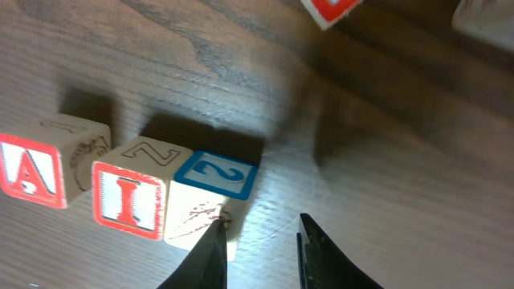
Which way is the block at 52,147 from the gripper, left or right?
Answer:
left
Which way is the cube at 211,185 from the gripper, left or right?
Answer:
left
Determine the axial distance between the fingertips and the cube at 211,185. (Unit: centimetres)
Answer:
1.0
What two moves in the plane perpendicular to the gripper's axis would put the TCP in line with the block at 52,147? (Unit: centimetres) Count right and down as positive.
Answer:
-7.7, -2.9
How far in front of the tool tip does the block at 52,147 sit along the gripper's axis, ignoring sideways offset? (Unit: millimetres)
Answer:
16
